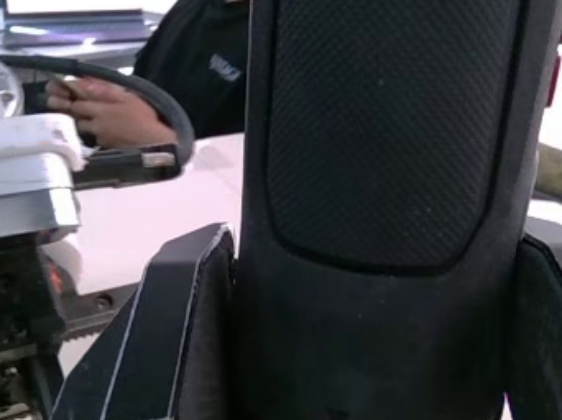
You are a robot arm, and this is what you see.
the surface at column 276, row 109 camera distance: 74 millimetres
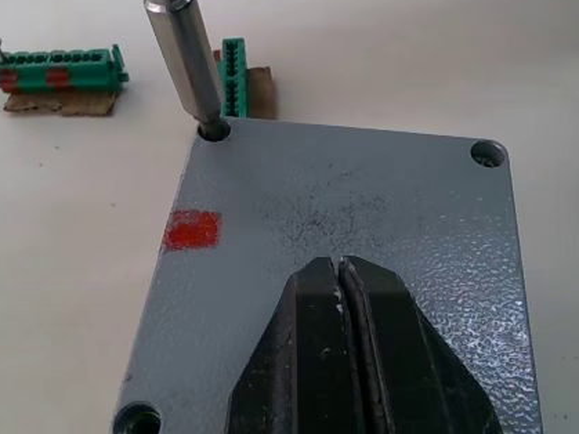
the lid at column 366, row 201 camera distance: 111 millimetres
